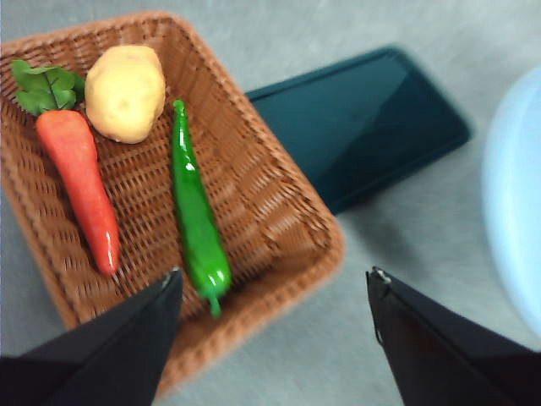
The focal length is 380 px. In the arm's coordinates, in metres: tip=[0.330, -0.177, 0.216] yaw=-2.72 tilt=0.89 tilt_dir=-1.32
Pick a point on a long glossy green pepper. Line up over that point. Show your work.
Long glossy green pepper: at (196, 214)
Going straight down, the gripper lands at: (236, 346)
Error right in the picture: about -0.034 m
Error up in the picture: about 0.102 m
Picture right, in the arm's axes = (cos(yaw), sin(yaw)) = (cos(-2.72), sin(-2.72)) = (-0.912, -0.409)
Picture up, in the arm's axes = (-sin(yaw), cos(yaw)) = (0.409, -0.912)
Move = error right * picture right + error up * picture up = -0.034 * (-0.912, -0.409) + 0.102 * (0.409, -0.912) = (0.073, -0.079) m
New position = tip + move = (0.330, -0.177) + (0.073, -0.079) = (0.403, -0.256) m
Distance to move = sqrt(0.073^2 + (-0.079)^2) = 0.108 m
Lined up before moving (within 0.02 m)? 0.108 >= 0.02, so no
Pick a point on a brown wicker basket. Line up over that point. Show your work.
Brown wicker basket: at (279, 212)
Going straight down, the gripper lands at: (236, 346)
Error right in the picture: about 0.034 m
Error up in the picture: about 0.113 m
Picture right, in the arm's axes = (cos(yaw), sin(yaw)) = (cos(-2.72), sin(-2.72)) = (-0.912, -0.409)
Picture up, in the arm's axes = (-sin(yaw), cos(yaw)) = (0.409, -0.912)
Move = error right * picture right + error up * picture up = 0.034 * (-0.912, -0.409) + 0.113 * (0.409, -0.912) = (0.015, -0.117) m
New position = tip + move = (0.330, -0.177) + (0.015, -0.117) = (0.345, -0.294) m
Distance to move = sqrt(0.015^2 + (-0.117)^2) = 0.118 m
Lined up before moving (within 0.02 m)? 0.118 >= 0.02, so no
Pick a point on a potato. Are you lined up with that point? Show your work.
Potato: at (125, 92)
Going straight down, the gripper lands at: (236, 346)
Error right in the picture: about -0.099 m
Error up in the picture: about 0.190 m
Picture right, in the arm's axes = (cos(yaw), sin(yaw)) = (cos(-2.72), sin(-2.72)) = (-0.912, -0.409)
Picture up, in the arm's axes = (-sin(yaw), cos(yaw)) = (0.409, -0.912)
Move = error right * picture right + error up * picture up = -0.099 * (-0.912, -0.409) + 0.190 * (0.409, -0.912) = (0.168, -0.133) m
New position = tip + move = (0.330, -0.177) + (0.168, -0.133) = (0.498, -0.310) m
Distance to move = sqrt(0.168^2 + (-0.133)^2) = 0.214 m
Lined up (within 0.02 m)? 0.214 >= 0.02, so no
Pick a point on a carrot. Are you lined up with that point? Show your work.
Carrot: at (80, 187)
Going straight down, the gripper lands at: (236, 346)
Error right in the picture: about -0.122 m
Error up in the picture: about 0.114 m
Picture right, in the arm's axes = (cos(yaw), sin(yaw)) = (cos(-2.72), sin(-2.72)) = (-0.912, -0.409)
Picture up, in the arm's axes = (-sin(yaw), cos(yaw)) = (0.409, -0.912)
Move = error right * picture right + error up * picture up = -0.122 * (-0.912, -0.409) + 0.114 * (0.409, -0.912) = (0.158, -0.054) m
New position = tip + move = (0.330, -0.177) + (0.158, -0.054) = (0.488, -0.231) m
Distance to move = sqrt(0.158^2 + (-0.054)^2) = 0.167 m
Lined up (within 0.02 m)? 0.167 >= 0.02, so no
